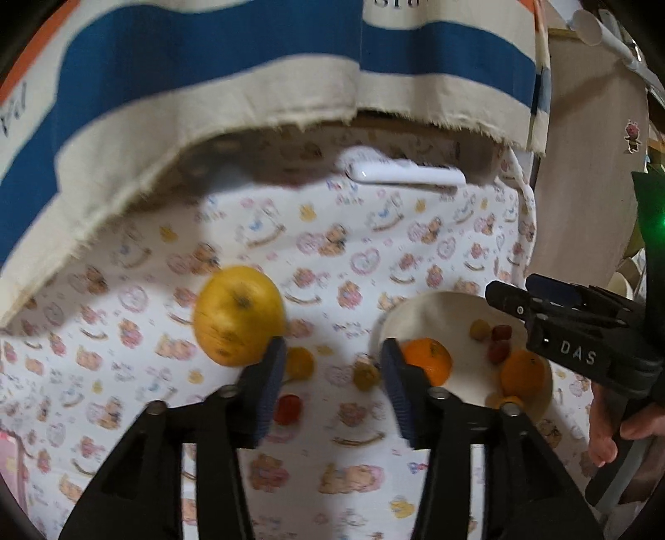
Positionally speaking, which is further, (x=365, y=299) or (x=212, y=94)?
(x=365, y=299)

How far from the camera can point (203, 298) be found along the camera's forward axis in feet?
0.626

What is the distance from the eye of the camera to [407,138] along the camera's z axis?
1.171 feet

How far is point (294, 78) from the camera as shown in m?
0.122

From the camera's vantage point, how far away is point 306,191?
0.225 m

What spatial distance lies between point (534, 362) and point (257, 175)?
1.075ft

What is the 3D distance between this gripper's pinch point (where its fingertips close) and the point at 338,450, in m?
0.105

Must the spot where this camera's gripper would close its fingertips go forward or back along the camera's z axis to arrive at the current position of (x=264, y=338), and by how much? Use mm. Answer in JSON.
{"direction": "forward", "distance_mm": 66}

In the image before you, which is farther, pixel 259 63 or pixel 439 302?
pixel 439 302

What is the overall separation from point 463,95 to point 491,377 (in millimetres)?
279

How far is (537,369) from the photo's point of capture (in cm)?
16.8

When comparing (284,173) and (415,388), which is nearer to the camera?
(415,388)

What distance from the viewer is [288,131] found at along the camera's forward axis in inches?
11.78

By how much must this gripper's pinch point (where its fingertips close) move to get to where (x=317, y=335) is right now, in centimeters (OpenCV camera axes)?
(-1.4, 2.7, 13.8)

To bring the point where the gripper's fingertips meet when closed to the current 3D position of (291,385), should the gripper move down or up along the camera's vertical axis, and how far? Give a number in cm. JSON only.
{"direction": "down", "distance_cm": 6.3}

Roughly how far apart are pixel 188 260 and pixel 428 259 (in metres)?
0.292

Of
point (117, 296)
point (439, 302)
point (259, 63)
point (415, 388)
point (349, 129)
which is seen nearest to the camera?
point (415, 388)

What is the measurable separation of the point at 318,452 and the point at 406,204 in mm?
257

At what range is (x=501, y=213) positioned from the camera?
1.122 ft

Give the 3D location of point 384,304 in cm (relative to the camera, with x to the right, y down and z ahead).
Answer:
(6.7, 3.4, 31.2)

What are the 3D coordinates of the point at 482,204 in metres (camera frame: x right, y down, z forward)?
(0.221, -0.106, 0.314)

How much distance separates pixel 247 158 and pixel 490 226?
364 millimetres

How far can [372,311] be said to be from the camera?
0.989 feet

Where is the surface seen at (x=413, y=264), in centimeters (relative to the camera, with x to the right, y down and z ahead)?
(10.8, -1.6, 32.2)

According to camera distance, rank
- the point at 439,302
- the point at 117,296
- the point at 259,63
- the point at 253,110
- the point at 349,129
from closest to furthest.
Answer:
the point at 259,63 < the point at 253,110 < the point at 117,296 < the point at 439,302 < the point at 349,129

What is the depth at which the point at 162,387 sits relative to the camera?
19.2 centimetres

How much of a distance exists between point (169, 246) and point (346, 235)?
0.584 feet
